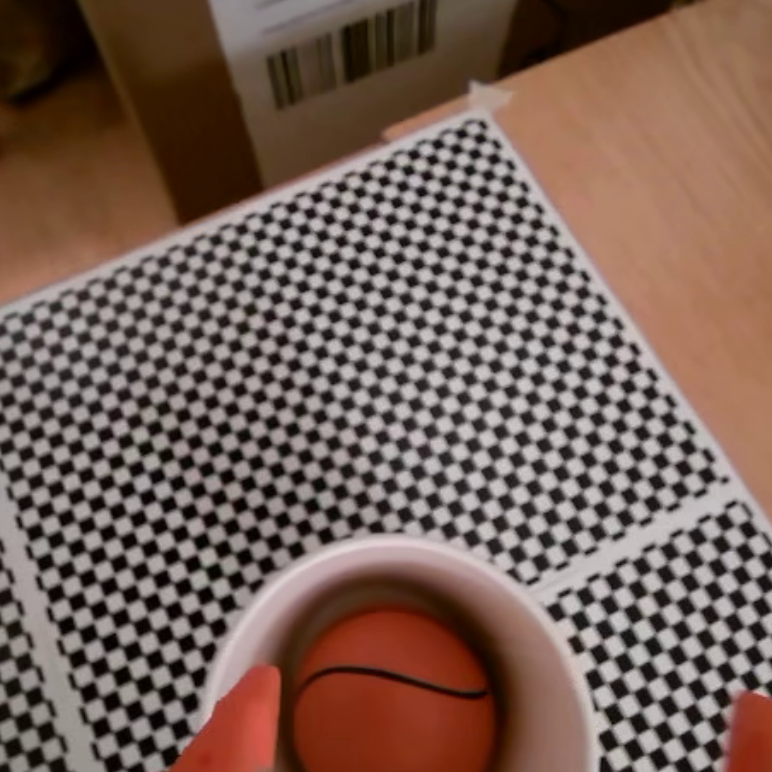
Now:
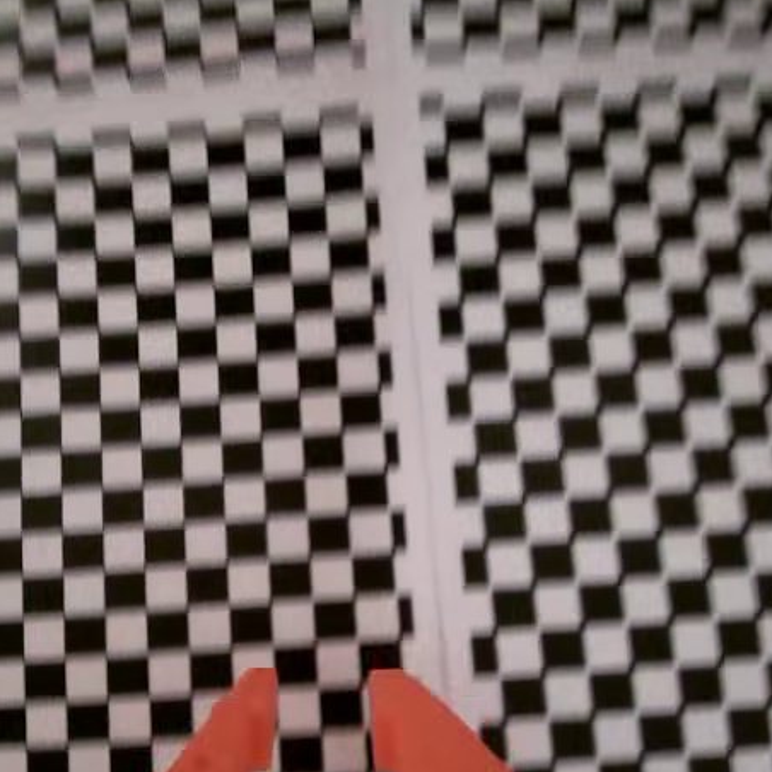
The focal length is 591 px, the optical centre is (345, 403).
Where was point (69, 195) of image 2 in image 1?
out of view
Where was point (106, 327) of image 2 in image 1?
out of view
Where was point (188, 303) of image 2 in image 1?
out of view
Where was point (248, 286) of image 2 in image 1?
out of view
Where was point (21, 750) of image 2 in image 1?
out of view
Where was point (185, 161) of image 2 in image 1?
out of view
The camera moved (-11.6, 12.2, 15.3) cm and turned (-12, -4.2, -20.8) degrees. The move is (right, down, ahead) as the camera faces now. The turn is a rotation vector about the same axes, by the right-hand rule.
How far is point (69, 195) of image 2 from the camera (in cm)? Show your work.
Match in image 1: out of view, so can't triangulate
Depth ≈ 9.9 cm
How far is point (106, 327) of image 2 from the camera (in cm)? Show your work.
Match in image 1: out of view, so can't triangulate
Depth ≈ 9.7 cm
